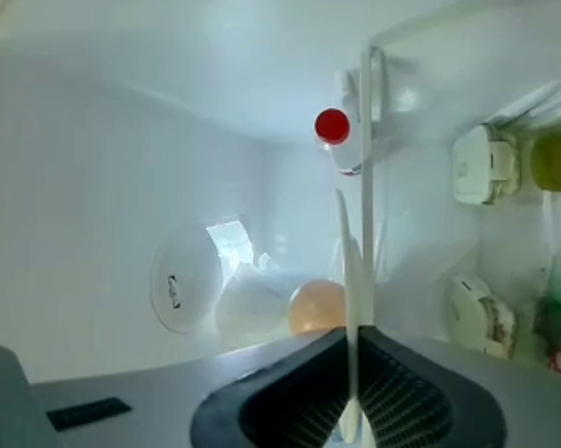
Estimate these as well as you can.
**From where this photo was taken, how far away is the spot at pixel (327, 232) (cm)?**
46.2cm

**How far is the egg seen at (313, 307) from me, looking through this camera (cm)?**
13.4cm

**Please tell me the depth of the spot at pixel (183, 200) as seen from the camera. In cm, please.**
29.9cm

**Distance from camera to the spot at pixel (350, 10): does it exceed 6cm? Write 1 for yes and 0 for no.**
1

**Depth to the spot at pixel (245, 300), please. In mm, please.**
307mm

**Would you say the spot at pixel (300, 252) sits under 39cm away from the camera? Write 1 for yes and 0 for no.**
0

